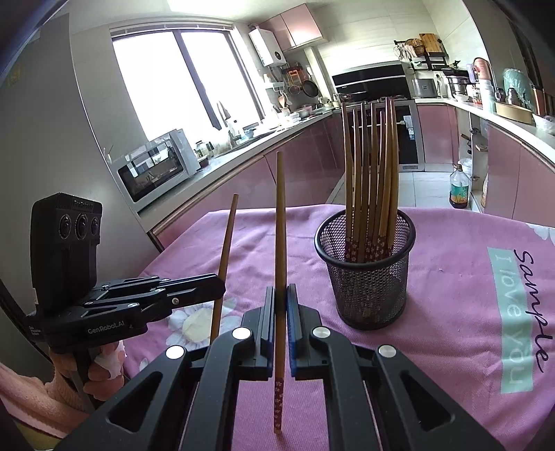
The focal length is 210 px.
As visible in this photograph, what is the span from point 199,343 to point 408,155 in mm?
2283

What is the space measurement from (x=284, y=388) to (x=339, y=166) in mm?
2200

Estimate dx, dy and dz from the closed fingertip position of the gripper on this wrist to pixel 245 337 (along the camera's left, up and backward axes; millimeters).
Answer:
(14, -2, 53)

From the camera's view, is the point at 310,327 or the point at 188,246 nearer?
the point at 310,327

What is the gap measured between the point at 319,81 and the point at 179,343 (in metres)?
2.787

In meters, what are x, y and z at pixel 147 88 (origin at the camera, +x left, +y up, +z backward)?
(0.904, 1.049, -0.989)

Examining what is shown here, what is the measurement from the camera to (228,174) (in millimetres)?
878

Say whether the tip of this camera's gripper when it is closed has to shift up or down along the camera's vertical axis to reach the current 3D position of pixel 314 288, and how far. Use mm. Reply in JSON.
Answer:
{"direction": "down", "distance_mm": 25}

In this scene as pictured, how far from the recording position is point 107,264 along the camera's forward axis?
16.64 inches

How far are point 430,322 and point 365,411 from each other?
7.08 inches

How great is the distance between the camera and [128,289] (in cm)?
14.8

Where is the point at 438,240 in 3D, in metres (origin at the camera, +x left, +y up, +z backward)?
(-0.215, -0.001, -0.227)

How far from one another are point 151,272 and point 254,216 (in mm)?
283

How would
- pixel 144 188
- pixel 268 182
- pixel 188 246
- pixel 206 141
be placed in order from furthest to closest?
pixel 206 141
pixel 268 182
pixel 144 188
pixel 188 246

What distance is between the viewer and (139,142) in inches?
38.02

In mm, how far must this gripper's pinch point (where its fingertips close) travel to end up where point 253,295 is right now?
167

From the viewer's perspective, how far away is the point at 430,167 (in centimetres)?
166.6

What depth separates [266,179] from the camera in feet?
3.589

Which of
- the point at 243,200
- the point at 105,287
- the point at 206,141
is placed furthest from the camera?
the point at 206,141

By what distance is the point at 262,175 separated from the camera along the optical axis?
1.058 metres

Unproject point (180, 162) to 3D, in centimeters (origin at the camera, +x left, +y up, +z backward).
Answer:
(42.8, 34.1, -82.6)

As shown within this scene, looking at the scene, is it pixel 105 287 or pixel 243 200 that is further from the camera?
pixel 243 200

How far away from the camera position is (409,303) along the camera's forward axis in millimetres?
189

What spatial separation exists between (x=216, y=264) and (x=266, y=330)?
0.314m

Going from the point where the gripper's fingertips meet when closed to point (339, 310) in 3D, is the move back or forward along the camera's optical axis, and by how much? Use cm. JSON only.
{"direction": "forward", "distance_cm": 8.1}

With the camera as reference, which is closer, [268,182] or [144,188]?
[144,188]

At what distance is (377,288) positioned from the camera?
15.0 centimetres
